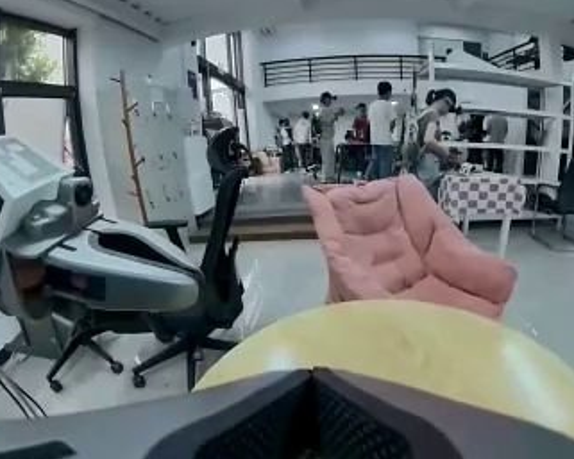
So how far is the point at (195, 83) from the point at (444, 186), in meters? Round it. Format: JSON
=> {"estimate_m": 4.24}
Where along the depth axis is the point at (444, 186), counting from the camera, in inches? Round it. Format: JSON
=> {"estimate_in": 77}
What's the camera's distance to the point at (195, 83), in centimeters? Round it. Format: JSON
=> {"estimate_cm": 424}
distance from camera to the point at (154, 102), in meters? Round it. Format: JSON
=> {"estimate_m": 2.68}
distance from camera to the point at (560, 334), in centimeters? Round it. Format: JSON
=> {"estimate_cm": 108}
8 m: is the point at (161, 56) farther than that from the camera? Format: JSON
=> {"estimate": false}
